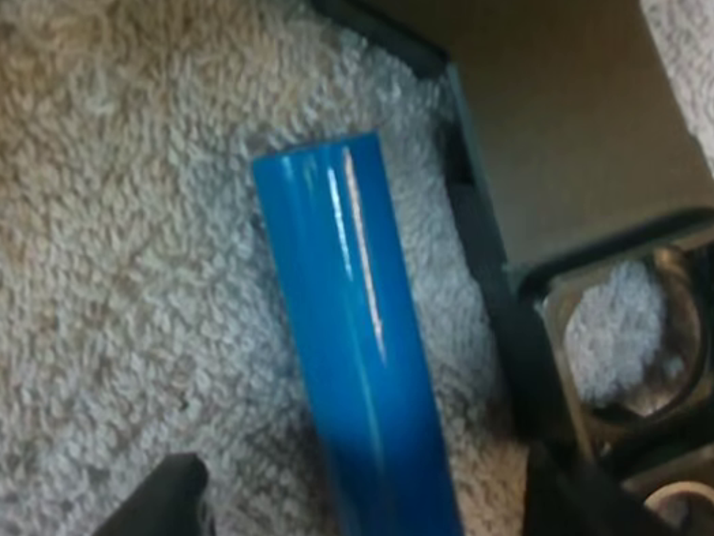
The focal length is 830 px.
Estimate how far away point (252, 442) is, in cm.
12.2
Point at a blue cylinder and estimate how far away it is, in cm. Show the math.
Location: (323, 192)
Edge pixels: (303, 372), (421, 346)
Span in pixels = √((421 − 303)² + (372 − 346)²) = 121 px
Real span ≈ 1.6 cm
Distance from the camera = focal length × real span ÷ span in pixels = 830 × 1.6 ÷ 121 = 11.0 cm
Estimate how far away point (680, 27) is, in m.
0.125
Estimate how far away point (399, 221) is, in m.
0.121
